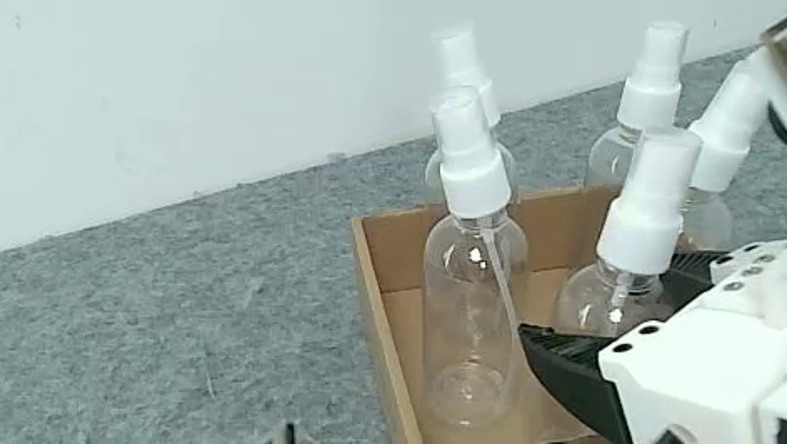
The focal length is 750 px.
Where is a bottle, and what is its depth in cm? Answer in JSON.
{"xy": [476, 247], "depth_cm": 27.8}
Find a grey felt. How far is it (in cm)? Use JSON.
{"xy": [39, 389], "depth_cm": 37.0}
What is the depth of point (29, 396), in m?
0.367
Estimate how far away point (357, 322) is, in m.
0.394
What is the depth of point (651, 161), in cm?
22.7
